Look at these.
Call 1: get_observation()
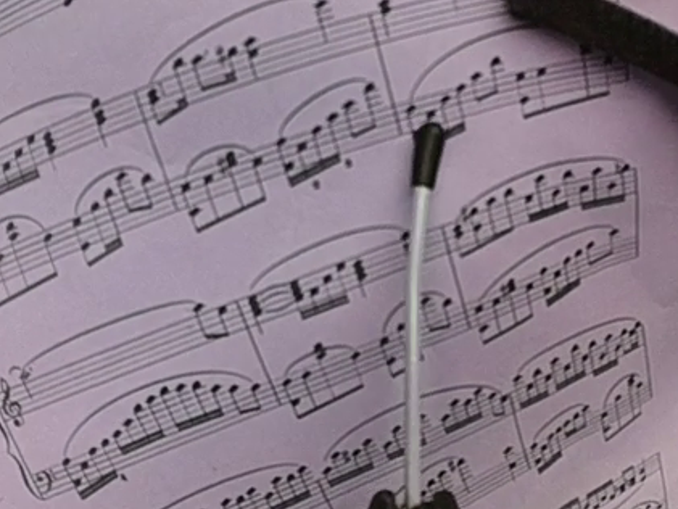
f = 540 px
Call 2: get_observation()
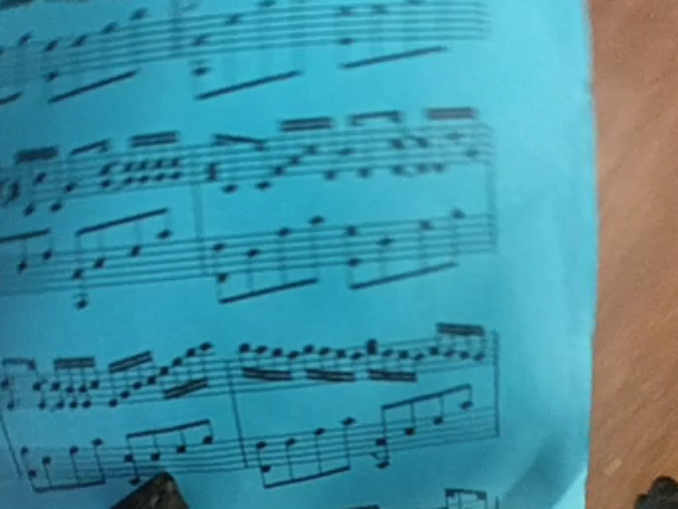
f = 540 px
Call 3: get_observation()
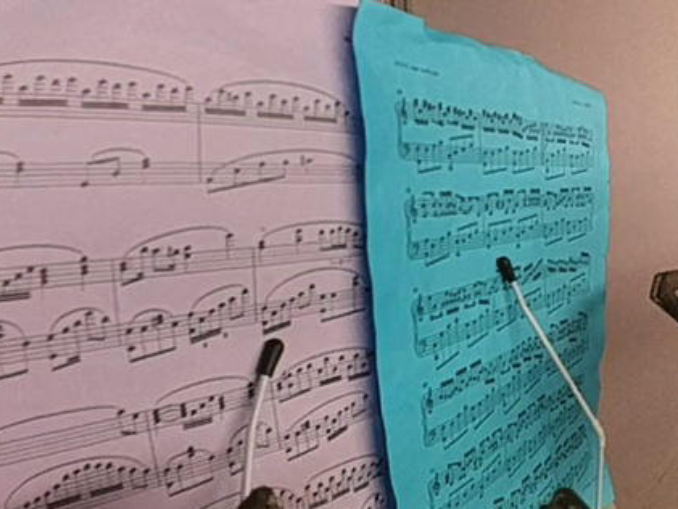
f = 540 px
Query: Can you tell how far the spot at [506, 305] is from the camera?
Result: About 25.6 centimeters.
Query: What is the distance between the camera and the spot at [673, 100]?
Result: 53.7 centimeters from the camera.
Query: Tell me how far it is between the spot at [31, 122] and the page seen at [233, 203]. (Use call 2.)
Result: It's about 4.2 centimeters.
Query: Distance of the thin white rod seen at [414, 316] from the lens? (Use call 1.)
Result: That's 9.7 centimeters.
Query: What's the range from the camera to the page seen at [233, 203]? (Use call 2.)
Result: It's roughly 9.5 centimeters from the lens.
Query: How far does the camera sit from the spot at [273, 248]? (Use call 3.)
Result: 17.5 centimeters or so.
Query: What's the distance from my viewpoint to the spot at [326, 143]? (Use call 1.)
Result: The depth is 9.6 centimeters.
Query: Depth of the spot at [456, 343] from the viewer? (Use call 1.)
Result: It's 11.0 centimeters away.
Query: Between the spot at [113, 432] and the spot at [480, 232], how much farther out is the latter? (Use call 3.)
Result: The spot at [480, 232] sits 10.1 centimeters further back.
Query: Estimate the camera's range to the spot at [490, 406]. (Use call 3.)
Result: 24.7 centimeters or so.
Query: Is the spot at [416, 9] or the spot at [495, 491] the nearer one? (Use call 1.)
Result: I'd say the spot at [416, 9].
